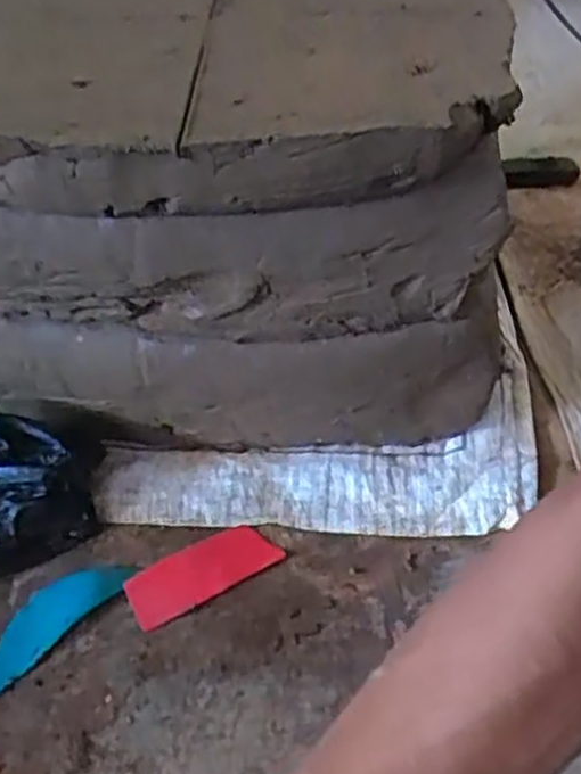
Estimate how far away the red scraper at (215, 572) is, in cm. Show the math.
Opposite edges: (136, 620), (276, 544)
True size ≈ 11.6 cm
Size in the image = √((276 − 136)² + (620 − 544)²) = 159 px
Focal length ≈ 830 px
Distance from the camera = focal length × true size / size in the image = 830 × 11.6 / 159 = 60.6 cm
